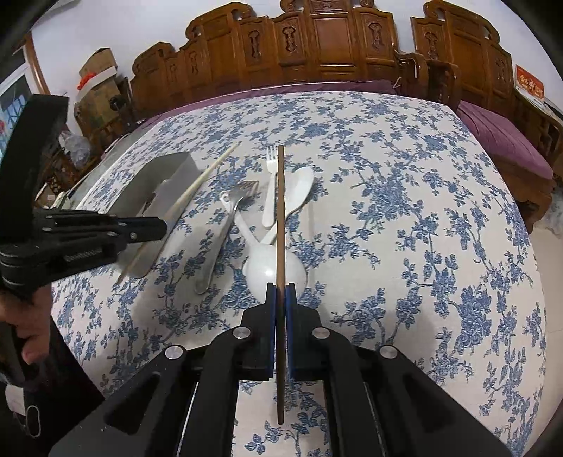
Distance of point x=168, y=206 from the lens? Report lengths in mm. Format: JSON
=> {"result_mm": 274}
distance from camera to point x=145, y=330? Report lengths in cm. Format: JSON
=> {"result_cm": 19.8}
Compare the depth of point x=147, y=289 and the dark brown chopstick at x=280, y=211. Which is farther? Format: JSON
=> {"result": "point x=147, y=289"}
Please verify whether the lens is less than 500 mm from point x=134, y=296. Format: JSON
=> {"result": true}
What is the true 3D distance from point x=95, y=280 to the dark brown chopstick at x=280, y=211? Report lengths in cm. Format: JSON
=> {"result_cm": 34.5}
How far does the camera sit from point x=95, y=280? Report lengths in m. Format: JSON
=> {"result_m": 0.263}
